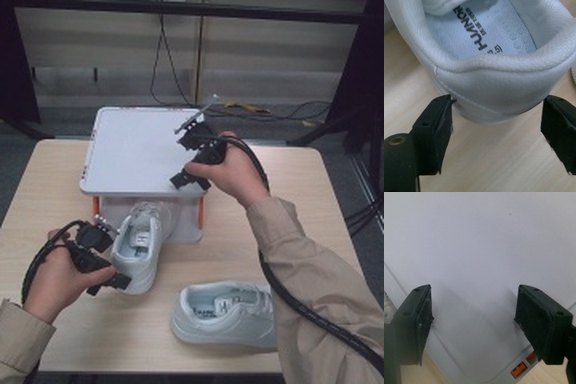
Input: Between the lid located at x=497, y=243 and the point at x=409, y=213, what's the distance?
Output: 3.7 in.
Input: Between the point at x=447, y=270 and the point at x=518, y=230, what's the distance?
Output: 3.2 in.
Input: Between the point at x=422, y=252 and the point at x=454, y=310, what's the distance?
Output: 2.7 in.
Input: Between the point at x=410, y=208 and the point at x=528, y=332, what's the distance?
Output: 6.4 in.
Input: The point at x=447, y=270 — depth?
Output: 6.0 in.
